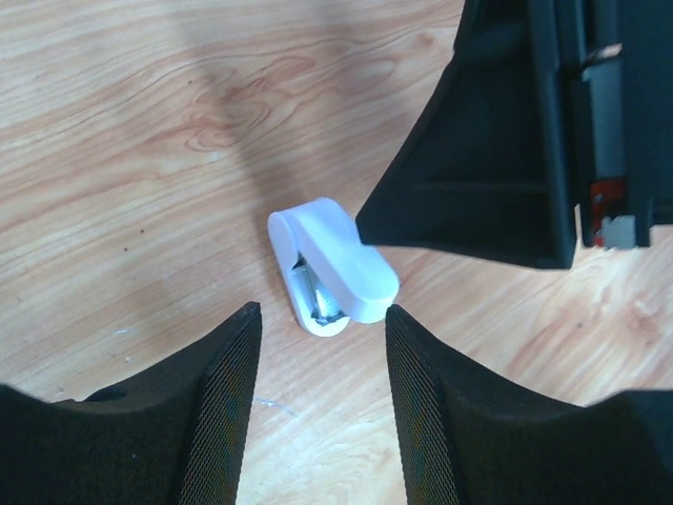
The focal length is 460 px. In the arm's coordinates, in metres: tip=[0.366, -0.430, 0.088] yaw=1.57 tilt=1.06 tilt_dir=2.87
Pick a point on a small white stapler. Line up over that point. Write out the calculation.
Small white stapler: pixel (342, 281)
Spot straight below the gripper: (253, 313)
Error right in the image: about 0.020 m
Error up in the image: about 0.013 m
Image right, in the arm's axes = (cos(yaw), sin(yaw)) = (cos(1.57), sin(1.57)) = (0.001, 1.000)
Image up, in the arm's axes = (-sin(yaw), cos(yaw)) = (-1.000, 0.001)
Move = error right * image right + error up * image up = 0.020 * (0.001, 1.000) + 0.013 * (-1.000, 0.001) = (-0.013, 0.020) m
Target = tip + move = (0.366, -0.430) + (-0.013, 0.020) = (0.353, -0.410) m
Distance to move = sqrt((-0.013)^2 + 0.020^2) = 0.024 m
Lined up already (within 0.02 m)? 0.024 >= 0.02, so no
